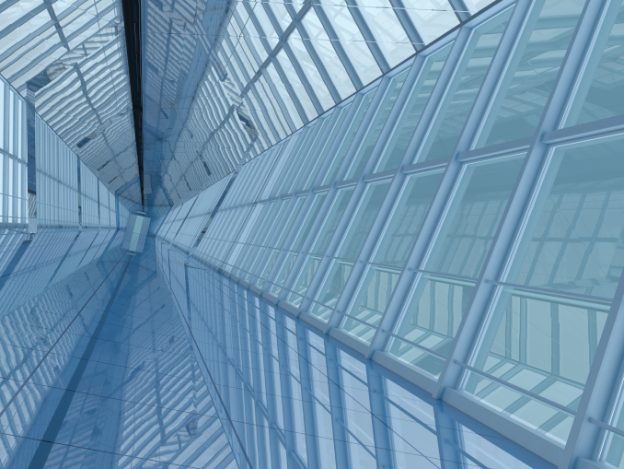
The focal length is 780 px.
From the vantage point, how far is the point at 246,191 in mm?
25132

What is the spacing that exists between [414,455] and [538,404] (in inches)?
1254

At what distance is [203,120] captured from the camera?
21.7 m

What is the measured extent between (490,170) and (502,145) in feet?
81.7

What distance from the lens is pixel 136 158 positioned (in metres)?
34.6

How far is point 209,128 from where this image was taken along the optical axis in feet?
77.3

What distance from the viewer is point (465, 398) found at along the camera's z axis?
6494mm

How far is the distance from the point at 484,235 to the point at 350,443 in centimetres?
2740

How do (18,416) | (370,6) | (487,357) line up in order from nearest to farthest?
(18,416) → (370,6) → (487,357)

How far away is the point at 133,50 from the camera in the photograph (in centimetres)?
1341

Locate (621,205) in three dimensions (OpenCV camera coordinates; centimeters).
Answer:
(1460, -143, 3882)

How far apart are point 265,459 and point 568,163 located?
35278mm

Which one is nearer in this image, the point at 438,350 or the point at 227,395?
the point at 227,395

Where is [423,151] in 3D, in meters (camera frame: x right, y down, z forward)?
(4.09, -2.95, 29.18)

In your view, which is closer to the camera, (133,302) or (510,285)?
(510,285)

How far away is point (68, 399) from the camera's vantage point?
3.97 metres

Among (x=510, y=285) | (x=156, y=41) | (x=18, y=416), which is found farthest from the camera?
(x=156, y=41)

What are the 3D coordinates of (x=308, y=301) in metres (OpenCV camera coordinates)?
(-0.06, 0.95, 12.79)

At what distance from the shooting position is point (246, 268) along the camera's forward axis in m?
20.6

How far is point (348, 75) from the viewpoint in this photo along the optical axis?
49.6 feet

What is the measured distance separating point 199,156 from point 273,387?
28.0m

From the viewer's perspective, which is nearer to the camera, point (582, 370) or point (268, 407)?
point (268, 407)

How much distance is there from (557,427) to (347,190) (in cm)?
1537
